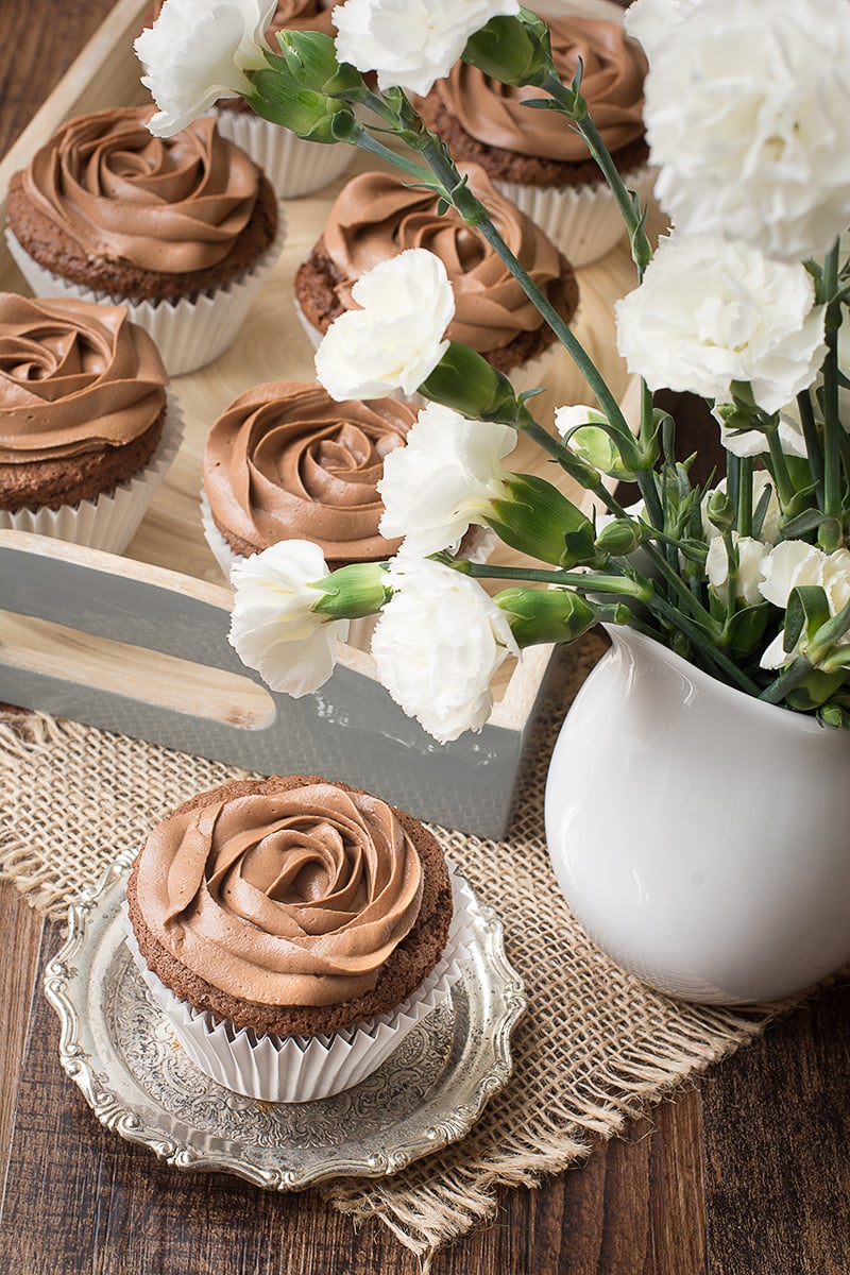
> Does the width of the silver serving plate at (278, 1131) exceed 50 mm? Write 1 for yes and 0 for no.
1
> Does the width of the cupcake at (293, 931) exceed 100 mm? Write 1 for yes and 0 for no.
0
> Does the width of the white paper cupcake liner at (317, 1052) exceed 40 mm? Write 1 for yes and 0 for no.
1
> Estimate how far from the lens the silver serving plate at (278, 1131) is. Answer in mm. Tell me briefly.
Maybe 558 mm.
